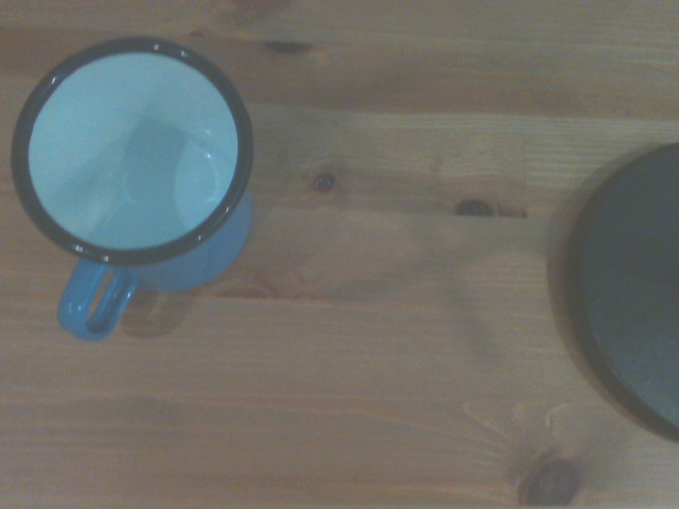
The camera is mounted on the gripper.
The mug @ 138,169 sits 0.33 metres from the camera.
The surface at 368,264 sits 0.32 metres from the camera.
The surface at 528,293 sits 0.32 metres from the camera.
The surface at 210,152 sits 0.33 metres from the camera.
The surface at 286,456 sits 0.30 metres from the camera.
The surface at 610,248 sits 0.32 metres from the camera.
